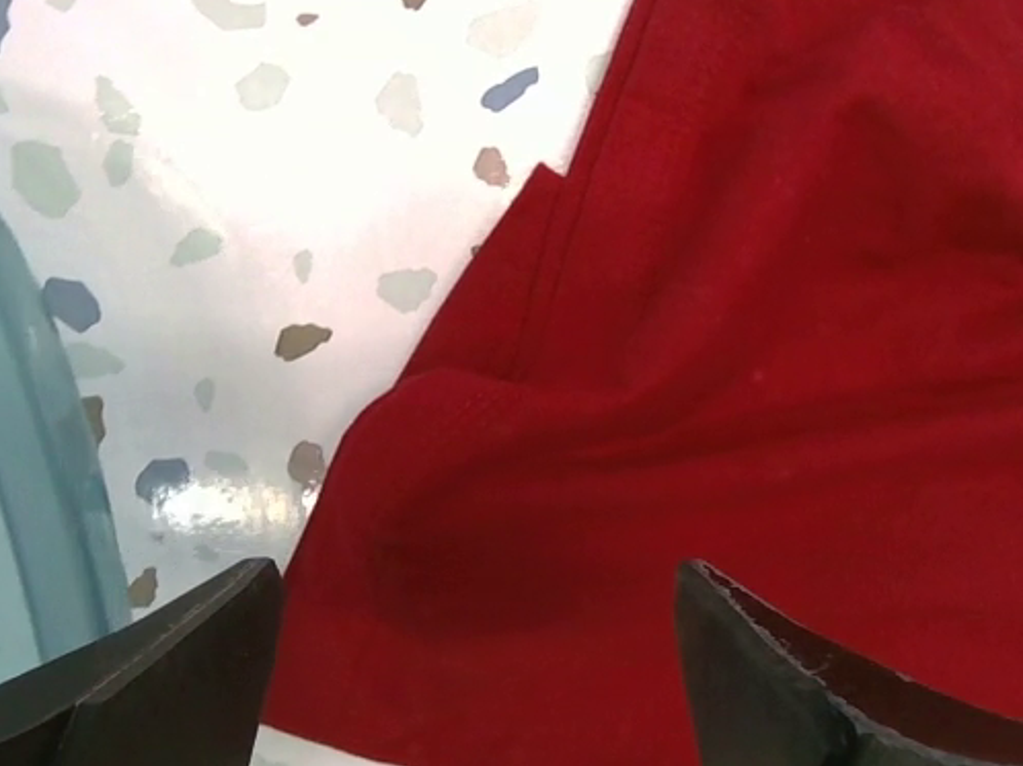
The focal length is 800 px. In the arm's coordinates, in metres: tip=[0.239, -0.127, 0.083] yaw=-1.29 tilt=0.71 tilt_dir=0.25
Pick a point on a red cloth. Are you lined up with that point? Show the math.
Red cloth: pixel (818, 335)
Where the gripper would land, going straight down: (477, 504)
Error right in the picture: about 0.091 m
Error up in the picture: about 0.045 m
Picture right, in the arm's axes = (cos(yaw), sin(yaw)) = (cos(-1.29), sin(-1.29)) = (0.277, -0.961)
Picture up, in the arm's axes = (-sin(yaw), cos(yaw)) = (0.961, 0.277)
Move = error right * picture right + error up * picture up = 0.091 * (0.277, -0.961) + 0.045 * (0.961, 0.277) = (0.068, -0.075) m
New position = tip + move = (0.239, -0.127) + (0.068, -0.075) = (0.307, -0.202) m
Distance to move = sqrt(0.068^2 + (-0.075)^2) = 0.101 m
Lined up (within 0.02 m)? 0.101 >= 0.02, so no
